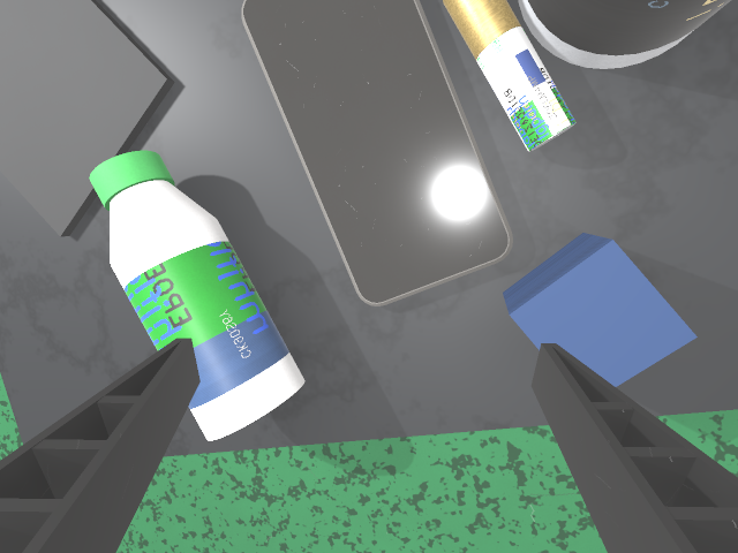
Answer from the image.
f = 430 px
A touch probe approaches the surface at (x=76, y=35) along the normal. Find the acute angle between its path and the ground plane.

90 deg

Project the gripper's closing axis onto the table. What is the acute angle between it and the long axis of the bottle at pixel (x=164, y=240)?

60 deg

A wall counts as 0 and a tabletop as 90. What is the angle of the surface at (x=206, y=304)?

48 deg

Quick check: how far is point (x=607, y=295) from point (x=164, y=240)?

15.9 cm

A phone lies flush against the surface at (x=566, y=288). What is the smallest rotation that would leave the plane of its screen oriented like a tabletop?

0 deg

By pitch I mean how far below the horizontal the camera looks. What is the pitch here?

73 deg

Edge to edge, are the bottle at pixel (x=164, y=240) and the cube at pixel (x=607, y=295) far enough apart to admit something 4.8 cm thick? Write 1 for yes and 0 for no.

1

